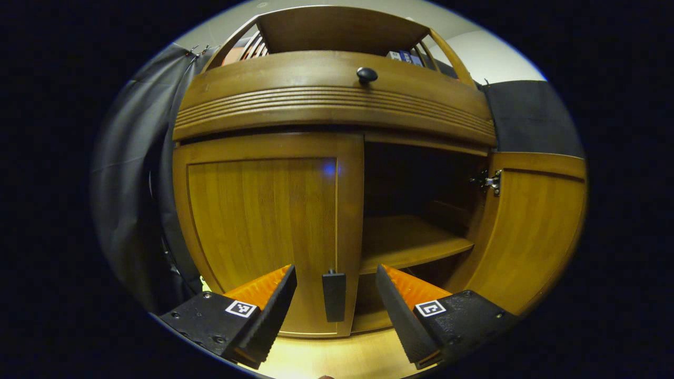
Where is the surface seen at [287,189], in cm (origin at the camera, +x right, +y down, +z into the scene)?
(-5.6, -0.2, 18.8)

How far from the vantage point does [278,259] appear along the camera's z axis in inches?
8.20

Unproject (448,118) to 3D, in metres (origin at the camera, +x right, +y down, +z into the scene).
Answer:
(0.161, -0.119, 0.182)

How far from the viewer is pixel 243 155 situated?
16.9cm

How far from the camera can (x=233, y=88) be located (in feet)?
0.476

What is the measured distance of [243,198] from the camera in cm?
18.2

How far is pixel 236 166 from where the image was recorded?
6.74 inches

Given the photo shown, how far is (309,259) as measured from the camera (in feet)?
0.704

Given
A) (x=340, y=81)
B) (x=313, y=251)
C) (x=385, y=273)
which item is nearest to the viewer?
(x=385, y=273)

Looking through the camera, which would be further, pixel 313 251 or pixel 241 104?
pixel 313 251

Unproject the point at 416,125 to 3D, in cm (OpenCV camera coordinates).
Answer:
(10.0, -9.5, 18.1)

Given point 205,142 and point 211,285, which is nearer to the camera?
point 205,142

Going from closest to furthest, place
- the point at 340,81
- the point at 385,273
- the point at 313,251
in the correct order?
the point at 385,273 → the point at 340,81 → the point at 313,251

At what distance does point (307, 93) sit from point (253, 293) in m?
0.222

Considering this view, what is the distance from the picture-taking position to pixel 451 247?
10.61 inches

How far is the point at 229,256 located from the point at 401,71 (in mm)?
392

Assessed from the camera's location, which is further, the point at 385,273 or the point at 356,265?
the point at 356,265

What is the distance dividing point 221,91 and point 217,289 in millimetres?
378

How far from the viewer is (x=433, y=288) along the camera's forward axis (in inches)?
3.33

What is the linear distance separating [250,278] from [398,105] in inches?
13.95

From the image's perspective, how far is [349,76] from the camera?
0.531ft

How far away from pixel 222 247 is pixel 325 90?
27.3 centimetres

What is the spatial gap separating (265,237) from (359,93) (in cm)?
23.5
